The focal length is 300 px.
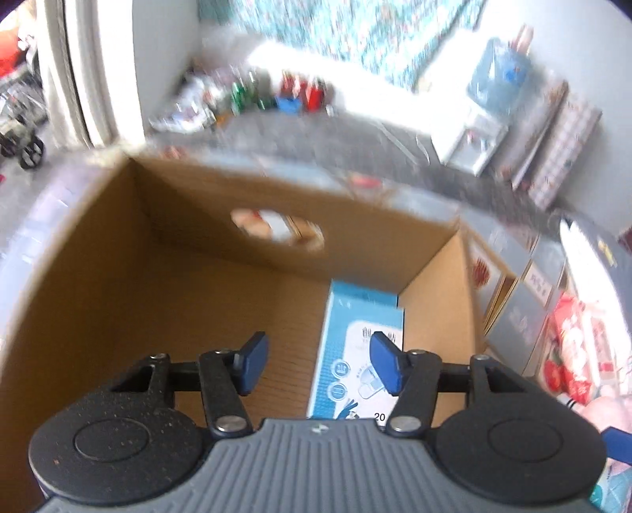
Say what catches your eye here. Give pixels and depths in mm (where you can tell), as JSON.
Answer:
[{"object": "brown cardboard box", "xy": [98, 284], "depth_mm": 202}, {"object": "water dispenser", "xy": [482, 130]}]

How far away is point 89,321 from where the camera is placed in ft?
0.630

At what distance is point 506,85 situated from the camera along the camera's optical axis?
1000 millimetres

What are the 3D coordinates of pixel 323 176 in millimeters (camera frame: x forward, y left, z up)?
(410, -5, 134)

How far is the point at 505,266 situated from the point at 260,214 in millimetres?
355

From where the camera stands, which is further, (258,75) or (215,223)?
(258,75)

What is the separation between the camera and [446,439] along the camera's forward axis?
5.3cm

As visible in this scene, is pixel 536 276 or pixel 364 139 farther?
pixel 364 139

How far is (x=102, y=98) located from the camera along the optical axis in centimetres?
90.0

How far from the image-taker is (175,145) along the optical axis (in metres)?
1.117

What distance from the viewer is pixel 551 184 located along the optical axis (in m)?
1.346

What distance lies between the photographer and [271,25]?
3.661 feet

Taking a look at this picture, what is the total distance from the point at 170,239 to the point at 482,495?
32.1 centimetres

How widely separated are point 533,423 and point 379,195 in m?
0.386

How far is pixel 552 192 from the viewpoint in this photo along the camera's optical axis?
1.379 metres

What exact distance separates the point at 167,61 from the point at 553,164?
217.2cm

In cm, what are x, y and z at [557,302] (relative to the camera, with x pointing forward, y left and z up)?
(36.8, -38.9, -5.3)
